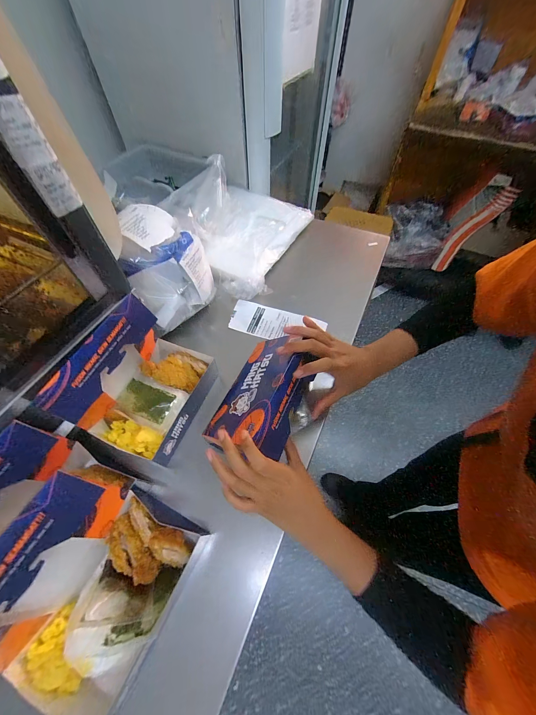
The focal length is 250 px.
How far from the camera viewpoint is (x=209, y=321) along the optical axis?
20.88 inches

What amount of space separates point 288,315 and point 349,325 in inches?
10.15

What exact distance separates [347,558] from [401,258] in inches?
69.22

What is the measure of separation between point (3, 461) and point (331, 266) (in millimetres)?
718

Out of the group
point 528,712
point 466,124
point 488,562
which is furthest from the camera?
point 466,124

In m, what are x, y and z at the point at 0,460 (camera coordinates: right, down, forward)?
(-0.265, 0.104, 0.243)

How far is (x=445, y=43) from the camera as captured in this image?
1.358 meters

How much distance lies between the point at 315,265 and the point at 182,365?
0.465 meters

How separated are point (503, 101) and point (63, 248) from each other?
6.124 feet

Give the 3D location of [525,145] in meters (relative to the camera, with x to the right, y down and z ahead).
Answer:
(1.244, -1.017, 1.285)

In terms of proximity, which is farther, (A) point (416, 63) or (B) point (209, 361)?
(A) point (416, 63)

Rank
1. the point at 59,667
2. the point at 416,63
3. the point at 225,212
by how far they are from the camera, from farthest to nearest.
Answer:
1. the point at 416,63
2. the point at 225,212
3. the point at 59,667

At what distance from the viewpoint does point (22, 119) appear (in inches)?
8.02

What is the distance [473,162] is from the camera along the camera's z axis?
1428 mm

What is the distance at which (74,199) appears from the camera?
0.255m

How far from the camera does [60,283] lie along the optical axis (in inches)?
11.52

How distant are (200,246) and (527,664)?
2.079 ft

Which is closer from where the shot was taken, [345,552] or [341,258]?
[345,552]

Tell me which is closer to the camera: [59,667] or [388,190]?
[59,667]

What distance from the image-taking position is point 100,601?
9.72 inches

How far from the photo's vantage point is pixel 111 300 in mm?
333

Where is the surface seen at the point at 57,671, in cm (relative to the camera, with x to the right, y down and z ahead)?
(-21.2, 31.8, 23.6)

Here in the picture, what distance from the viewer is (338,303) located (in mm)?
705
